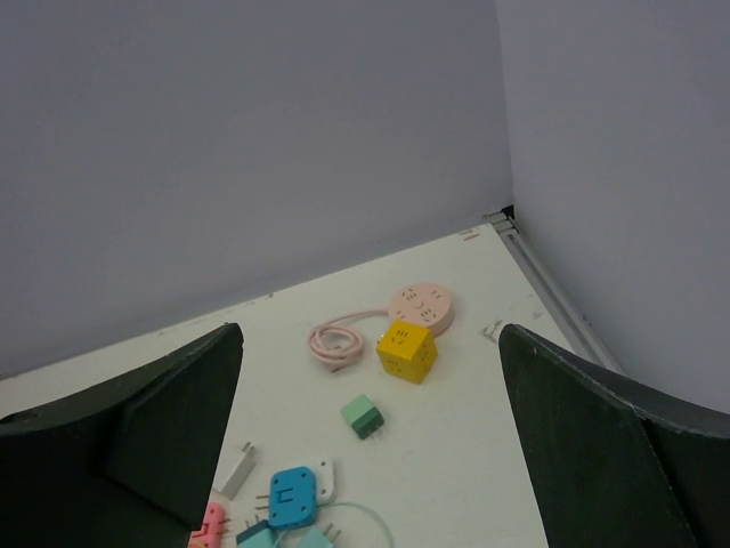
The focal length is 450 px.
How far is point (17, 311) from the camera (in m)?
0.857
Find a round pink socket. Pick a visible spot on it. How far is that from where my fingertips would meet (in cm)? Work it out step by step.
Where the fingertips would meet: at (369, 335), depth ≈ 14.9 cm
Round pink socket: at (419, 303), depth ≈ 70.7 cm
Ahead = object depth − fingertip depth = 70.7 − 14.9 = 55.8 cm
Right of the fingertips ≈ 7.2 cm
Down from the fingertips ≈ 1.6 cm
Total distance = √(ahead² + right² + down²) = √(55.8² + 7.2² + 1.6²) = 56.3 cm
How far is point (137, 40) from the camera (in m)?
0.611
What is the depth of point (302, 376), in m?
0.701
